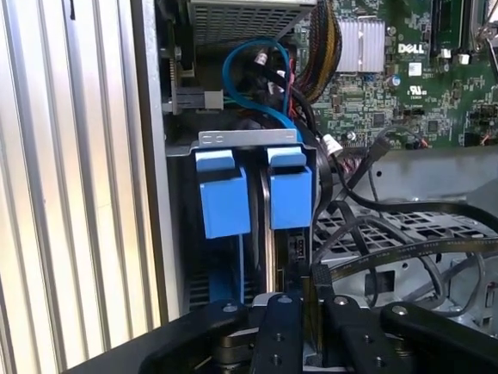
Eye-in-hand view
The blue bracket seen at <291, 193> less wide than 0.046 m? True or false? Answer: True
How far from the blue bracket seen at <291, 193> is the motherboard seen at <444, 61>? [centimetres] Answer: Roughly 23.9 cm in a straight line.
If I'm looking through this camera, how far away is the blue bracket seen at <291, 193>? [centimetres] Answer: Close to 15.8 cm.
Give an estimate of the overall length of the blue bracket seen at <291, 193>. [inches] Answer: close to 1.5 in
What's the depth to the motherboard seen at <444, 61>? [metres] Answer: Close to 0.310 m.
